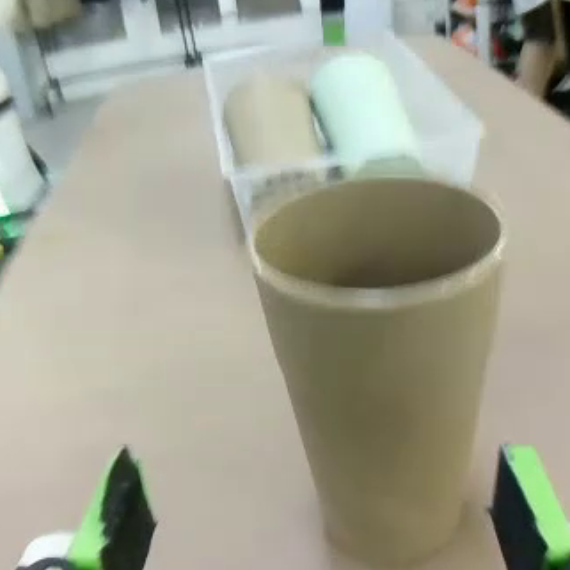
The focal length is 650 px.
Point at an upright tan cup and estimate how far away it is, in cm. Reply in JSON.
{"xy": [380, 354], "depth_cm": 18.5}
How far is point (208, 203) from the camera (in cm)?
60.1
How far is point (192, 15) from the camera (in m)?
3.840
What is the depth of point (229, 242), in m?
0.530
